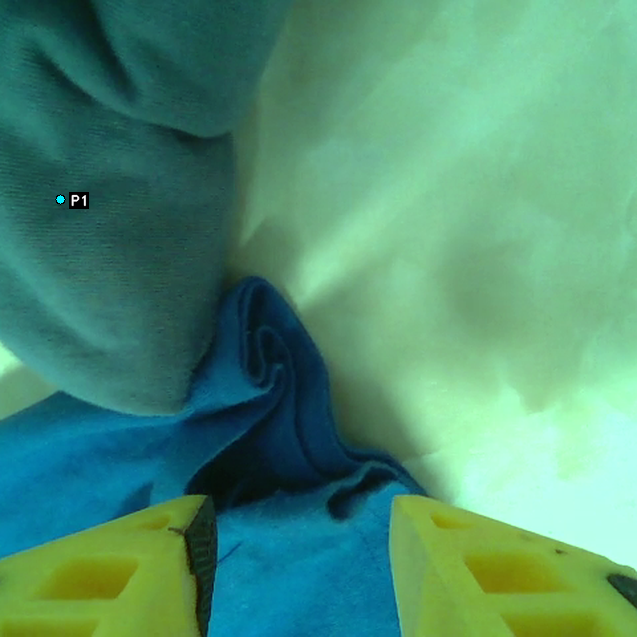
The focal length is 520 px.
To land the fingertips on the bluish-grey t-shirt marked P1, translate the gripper 4 cm to the left, 5 cm up and 2 cm forward.
